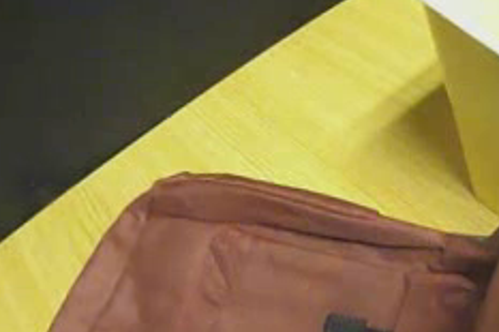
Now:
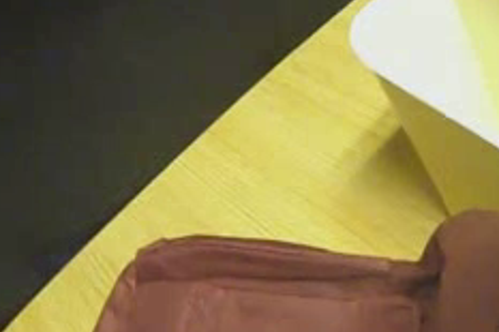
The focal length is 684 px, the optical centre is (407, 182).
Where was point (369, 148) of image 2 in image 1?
[390, 113]
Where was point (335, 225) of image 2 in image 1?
[349, 187]
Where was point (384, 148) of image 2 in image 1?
[408, 114]
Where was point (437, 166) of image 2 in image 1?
[471, 132]
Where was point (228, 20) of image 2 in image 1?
out of view
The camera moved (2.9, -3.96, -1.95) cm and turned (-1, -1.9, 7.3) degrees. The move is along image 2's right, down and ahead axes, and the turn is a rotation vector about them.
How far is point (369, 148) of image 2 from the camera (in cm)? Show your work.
Match in image 1: (390, 113)
Lens distortion: too large to triangulate
Depth ≈ 57.1 cm
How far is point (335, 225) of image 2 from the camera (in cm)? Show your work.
Match in image 1: (349, 187)
Lens distortion: too large to triangulate
Depth ≈ 53.3 cm
